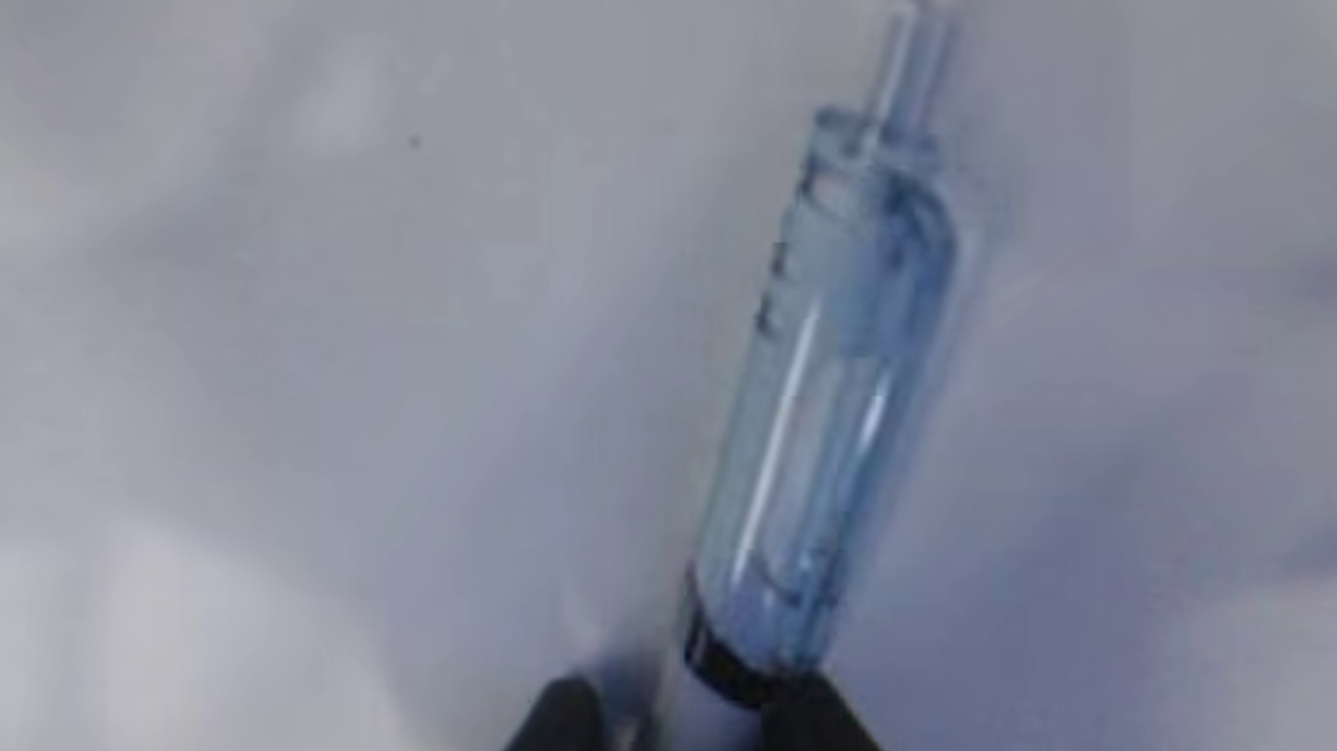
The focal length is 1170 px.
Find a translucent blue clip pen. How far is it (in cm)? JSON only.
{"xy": [853, 313], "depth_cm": 10.1}
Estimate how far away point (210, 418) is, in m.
0.12
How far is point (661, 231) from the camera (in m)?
0.11
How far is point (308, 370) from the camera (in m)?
0.12
